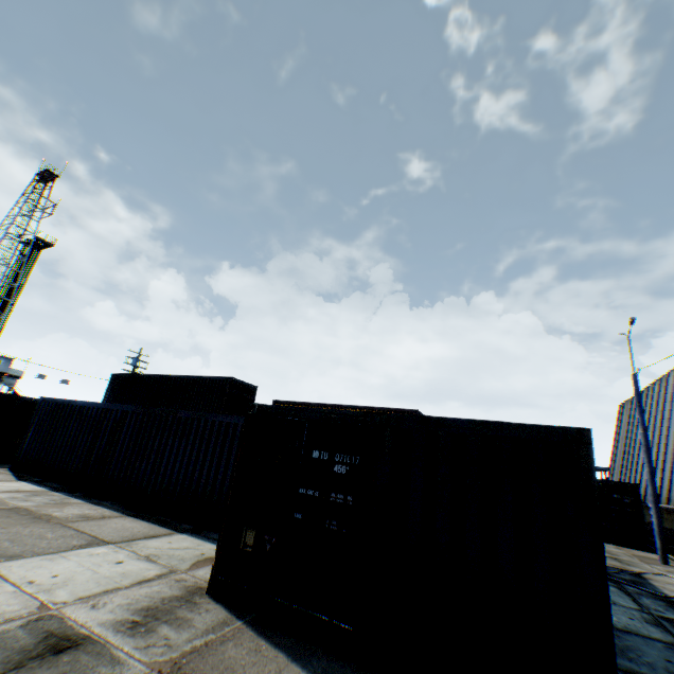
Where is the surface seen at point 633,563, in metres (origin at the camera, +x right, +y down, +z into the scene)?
(11.15, 8.55, 12.78)

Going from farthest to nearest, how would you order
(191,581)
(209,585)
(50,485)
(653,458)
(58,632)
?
(653,458) → (50,485) → (191,581) → (209,585) → (58,632)

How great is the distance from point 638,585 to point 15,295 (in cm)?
6256

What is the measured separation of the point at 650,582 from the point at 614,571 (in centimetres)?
88

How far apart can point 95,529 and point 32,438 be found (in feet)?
31.8

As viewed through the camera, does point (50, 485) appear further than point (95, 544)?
Yes

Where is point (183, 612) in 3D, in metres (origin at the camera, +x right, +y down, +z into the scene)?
(-2.12, 3.81, 4.68)

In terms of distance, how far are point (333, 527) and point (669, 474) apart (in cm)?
2709

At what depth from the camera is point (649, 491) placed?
47.3ft

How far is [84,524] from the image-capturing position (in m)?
7.99

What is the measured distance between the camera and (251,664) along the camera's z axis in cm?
377

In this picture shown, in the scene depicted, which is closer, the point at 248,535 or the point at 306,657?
the point at 306,657

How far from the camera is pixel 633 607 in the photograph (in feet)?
24.9

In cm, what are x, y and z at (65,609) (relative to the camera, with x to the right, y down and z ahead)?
(-348, 349, 432)

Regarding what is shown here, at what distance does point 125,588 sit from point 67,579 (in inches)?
36.2

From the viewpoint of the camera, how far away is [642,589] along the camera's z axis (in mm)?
9136

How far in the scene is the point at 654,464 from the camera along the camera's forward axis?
23.8 m

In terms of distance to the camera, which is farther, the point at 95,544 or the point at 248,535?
the point at 95,544

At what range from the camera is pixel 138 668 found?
3463 mm

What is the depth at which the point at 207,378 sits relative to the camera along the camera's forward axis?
21.9 m

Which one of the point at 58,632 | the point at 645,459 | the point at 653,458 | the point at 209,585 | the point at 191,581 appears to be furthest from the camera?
the point at 653,458

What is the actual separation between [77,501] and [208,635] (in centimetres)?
853

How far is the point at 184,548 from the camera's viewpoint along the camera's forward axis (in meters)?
7.29
